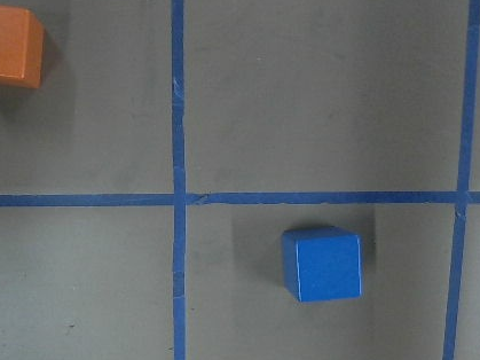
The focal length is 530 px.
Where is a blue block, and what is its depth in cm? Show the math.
Location: (321, 258)
Edges: (283, 266), (360, 261)
Size in pixels = √((360 − 283)² + (266 − 261)²) = 77 px
Real size ≈ 6.0 cm
Depth = focal length × real size / size in pixels = 530 × 6.0 / 77 = 41.3 cm
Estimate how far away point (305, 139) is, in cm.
43.7
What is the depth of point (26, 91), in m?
0.430
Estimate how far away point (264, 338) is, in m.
0.464
